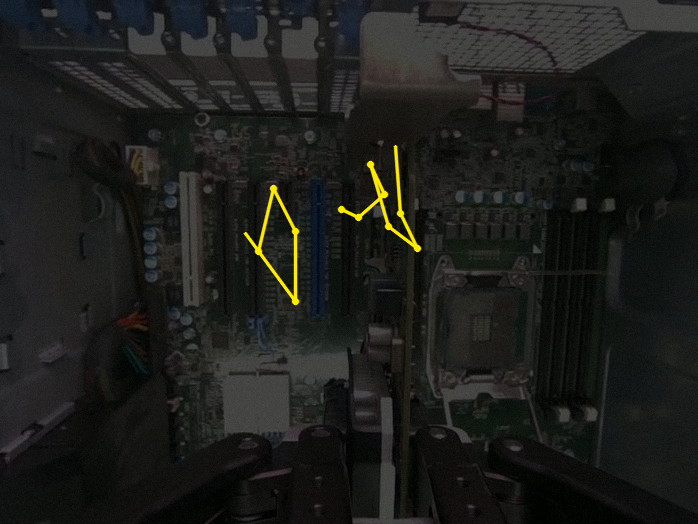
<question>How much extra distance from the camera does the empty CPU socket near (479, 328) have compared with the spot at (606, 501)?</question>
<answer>8.8 in</answer>
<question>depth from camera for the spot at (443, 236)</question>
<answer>11.6 in</answer>
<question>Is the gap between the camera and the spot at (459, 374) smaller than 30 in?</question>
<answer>yes</answer>
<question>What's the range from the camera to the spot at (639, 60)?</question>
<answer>8.4 in</answer>
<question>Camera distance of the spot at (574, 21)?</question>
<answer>6.9 in</answer>
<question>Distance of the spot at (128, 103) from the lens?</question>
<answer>9.8 in</answer>
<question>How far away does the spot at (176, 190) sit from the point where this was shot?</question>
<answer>10.8 in</answer>
